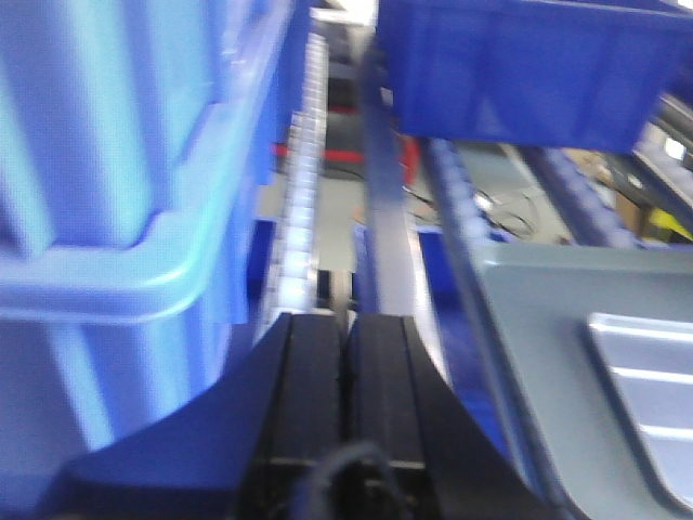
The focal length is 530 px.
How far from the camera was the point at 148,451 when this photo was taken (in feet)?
0.217

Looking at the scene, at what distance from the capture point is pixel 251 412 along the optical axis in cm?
7.8

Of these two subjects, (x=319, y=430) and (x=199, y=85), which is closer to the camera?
(x=319, y=430)

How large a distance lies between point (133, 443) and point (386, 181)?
1.654 feet

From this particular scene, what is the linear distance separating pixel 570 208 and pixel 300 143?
1.065 ft

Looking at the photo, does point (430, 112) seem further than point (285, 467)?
Yes

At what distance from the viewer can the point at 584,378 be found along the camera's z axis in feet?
1.130

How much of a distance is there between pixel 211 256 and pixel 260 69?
0.680ft

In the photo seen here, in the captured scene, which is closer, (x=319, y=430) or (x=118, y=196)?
(x=319, y=430)

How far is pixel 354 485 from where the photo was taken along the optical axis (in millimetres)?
69

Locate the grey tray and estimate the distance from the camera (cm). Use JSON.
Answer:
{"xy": [541, 314], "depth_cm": 40.0}

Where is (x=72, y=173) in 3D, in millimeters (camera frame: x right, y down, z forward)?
(-80, -19, 166)

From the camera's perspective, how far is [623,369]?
0.356 meters

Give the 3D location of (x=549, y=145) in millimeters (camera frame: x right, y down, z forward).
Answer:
(272, -112, 676)

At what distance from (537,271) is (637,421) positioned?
0.504 feet

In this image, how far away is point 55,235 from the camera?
17.6 cm

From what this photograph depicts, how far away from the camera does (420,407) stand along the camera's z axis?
84 millimetres

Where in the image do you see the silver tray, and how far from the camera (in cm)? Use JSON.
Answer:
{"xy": [650, 379], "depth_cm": 35.0}

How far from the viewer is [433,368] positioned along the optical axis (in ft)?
0.316
